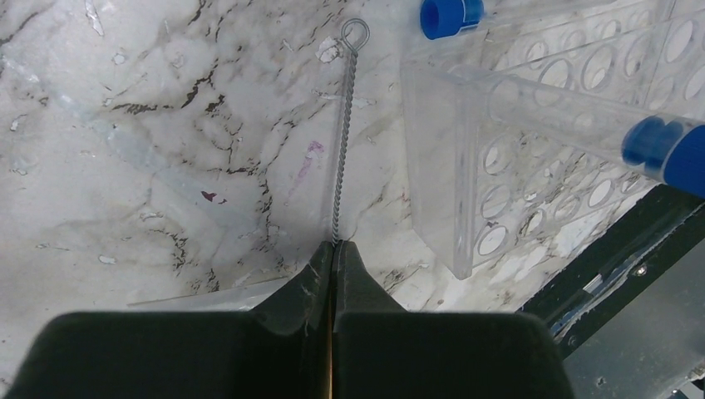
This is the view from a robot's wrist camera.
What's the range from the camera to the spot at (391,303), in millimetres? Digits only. 83
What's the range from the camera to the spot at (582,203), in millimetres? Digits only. 210
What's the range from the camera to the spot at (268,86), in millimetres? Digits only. 111
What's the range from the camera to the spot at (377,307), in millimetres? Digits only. 81
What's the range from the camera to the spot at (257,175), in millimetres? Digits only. 124
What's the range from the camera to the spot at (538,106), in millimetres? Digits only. 97
